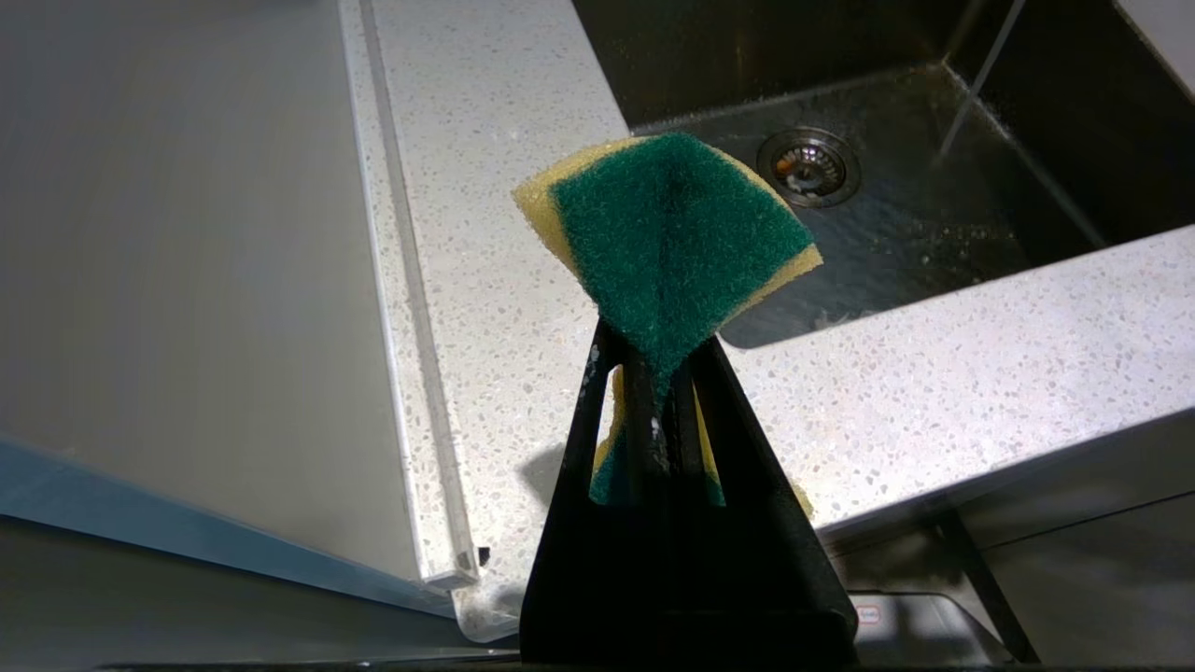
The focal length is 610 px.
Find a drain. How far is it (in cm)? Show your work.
Location: (807, 166)
Edges: (779, 134), (843, 200)
Size in the image = sqrt((843 - 779)^2 + (200 - 134)^2) = 92 px
True size ≈ 11.1 cm
Depth = focal length * true size / size in the image = 610 * 11.1 / 92 = 73.6 cm
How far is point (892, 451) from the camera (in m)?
0.298
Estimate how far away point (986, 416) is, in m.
0.304
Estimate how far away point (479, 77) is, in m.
0.444
